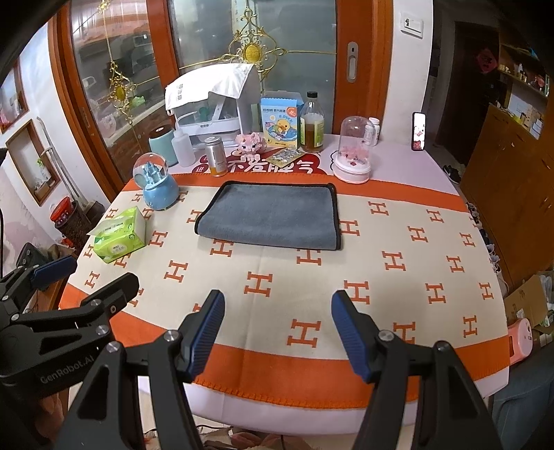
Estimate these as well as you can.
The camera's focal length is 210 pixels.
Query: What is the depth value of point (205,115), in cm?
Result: That's 62.6 cm.
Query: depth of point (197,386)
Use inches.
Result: About 10.0 in.
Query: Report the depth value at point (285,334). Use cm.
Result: Estimated at 30.9 cm.
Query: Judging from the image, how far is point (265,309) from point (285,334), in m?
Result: Roughly 0.053 m in a straight line.
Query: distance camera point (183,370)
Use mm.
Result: Close to 65 mm.
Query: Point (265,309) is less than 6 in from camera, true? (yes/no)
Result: no
